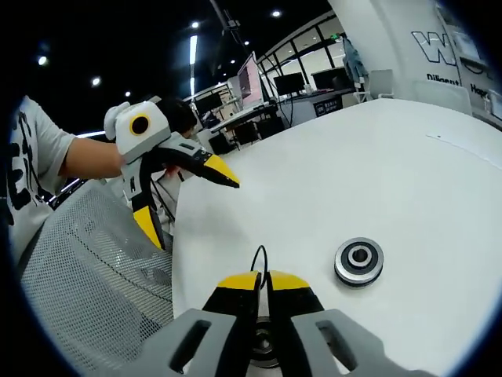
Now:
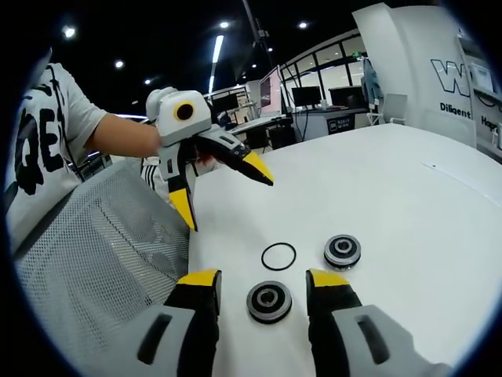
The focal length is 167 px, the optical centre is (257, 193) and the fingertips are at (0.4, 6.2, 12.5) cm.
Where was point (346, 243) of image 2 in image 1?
[363, 251]
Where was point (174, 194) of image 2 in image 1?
[138, 213]
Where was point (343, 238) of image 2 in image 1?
[359, 243]
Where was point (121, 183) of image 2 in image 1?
[94, 204]
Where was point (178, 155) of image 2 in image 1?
[140, 171]
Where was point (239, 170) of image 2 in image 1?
[203, 176]
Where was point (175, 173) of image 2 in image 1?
[137, 191]
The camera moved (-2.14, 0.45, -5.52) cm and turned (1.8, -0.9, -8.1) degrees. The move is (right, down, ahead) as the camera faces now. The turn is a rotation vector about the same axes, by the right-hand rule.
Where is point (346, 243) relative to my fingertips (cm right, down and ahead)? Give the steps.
Same point in image 1: (363, 251)
Lens distortion: too large to triangulate
Depth ≈ 15.7 cm
Right of the camera ≈ 9.6 cm
Down from the camera ≈ 5.4 cm
From the fingertips = (right, down, depth) - fingertips = (9.6, 5.4, 15.7) - (0.4, 6.2, 12.5) = (9.2, -0.8, 3.2) cm
Between the fingers? no
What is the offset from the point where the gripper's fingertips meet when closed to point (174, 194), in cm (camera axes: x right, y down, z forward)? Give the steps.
Same point in image 1: (138, 213)
Lens distortion: too large to triangulate
Depth ≈ 16.5 cm
Right of the camera ≈ -9.0 cm
Down from the camera ≈ 0.1 cm
From the fingertips = (right, down, depth) - fingertips = (-9.0, 0.1, 16.5) - (0.4, 6.2, 12.5) = (-9.4, -6.1, 4.0) cm
Between the fingers? no
